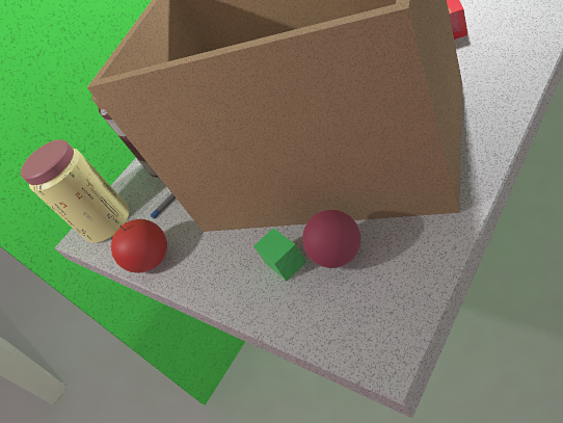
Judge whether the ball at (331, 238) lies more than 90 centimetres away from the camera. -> No.
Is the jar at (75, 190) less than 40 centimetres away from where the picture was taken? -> No.
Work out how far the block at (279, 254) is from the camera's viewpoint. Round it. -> Somewhere near 51 centimetres.
